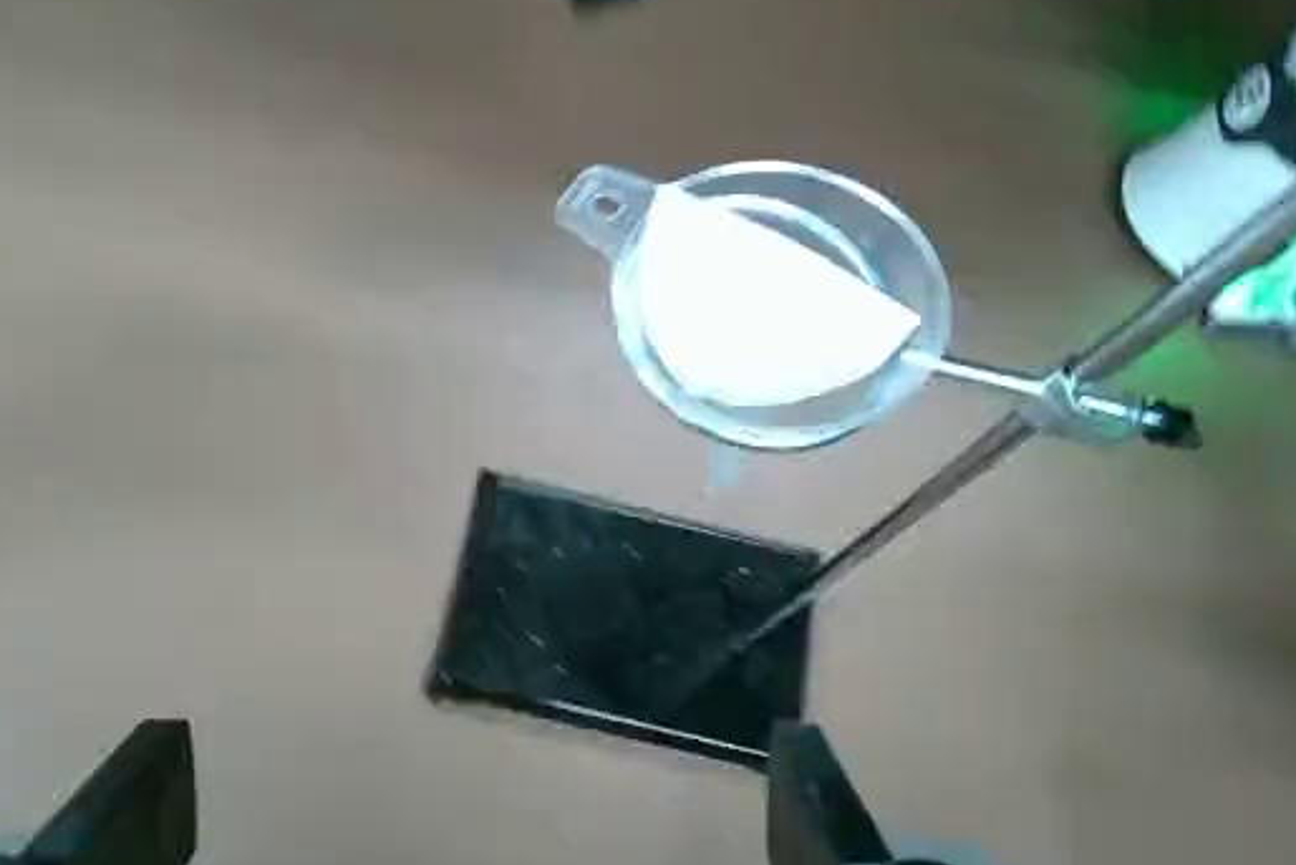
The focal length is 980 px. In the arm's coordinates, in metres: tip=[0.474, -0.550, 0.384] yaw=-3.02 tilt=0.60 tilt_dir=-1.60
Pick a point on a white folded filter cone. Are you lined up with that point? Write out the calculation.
White folded filter cone: pixel (760, 293)
Spot straight below the gripper: (461, 853)
Error right in the picture ~ 0.073 m
Error up in the picture ~ 0.127 m
Picture right, in the arm's axes = (cos(yaw), sin(yaw)) = (cos(-3.02), sin(-3.02)) = (-0.993, -0.121)
Picture up, in the arm's axes = (-sin(yaw), cos(yaw)) = (0.121, -0.993)
Move = error right * picture right + error up * picture up = 0.073 * (-0.993, -0.121) + 0.127 * (0.121, -0.993) = (-0.057, -0.135) m
Target = tip + move = (0.474, -0.550) + (-0.057, -0.135) = (0.417, -0.685) m
Distance to move = sqrt((-0.057)**2 + (-0.135)**2) = 0.147 m
Lined up (within 0.02 m)? 0.147 >= 0.02, so no
